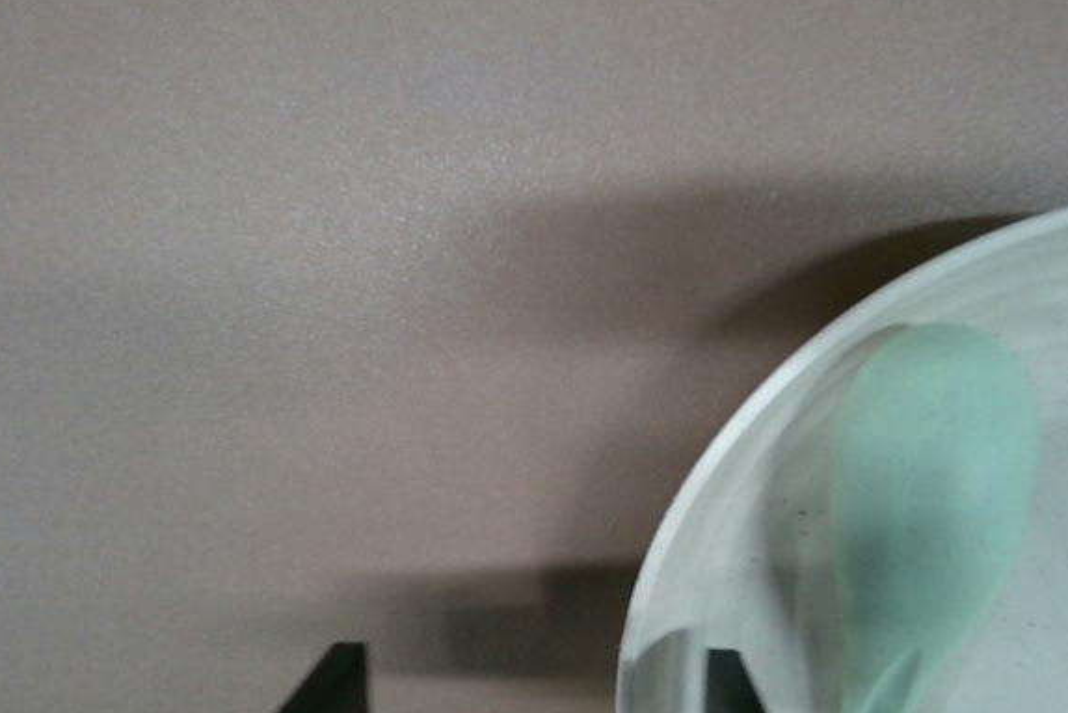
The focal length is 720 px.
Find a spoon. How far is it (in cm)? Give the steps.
Pixel: (936, 438)
Opposite edges: (836, 544), (1012, 565)
Size in pixels = sqrt((1012 - 836)^2 + (565 - 544)^2) = 177 px
Physical size: about 3.5 cm
Distance from the camera = focal length * physical size / size in pixels = 720 * 3.5 / 177 = 14.2 cm
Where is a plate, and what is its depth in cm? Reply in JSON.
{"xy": [1027, 708], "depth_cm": 16.3}
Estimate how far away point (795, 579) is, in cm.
16.1
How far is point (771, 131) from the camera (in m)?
0.141
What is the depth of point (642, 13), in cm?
13.8
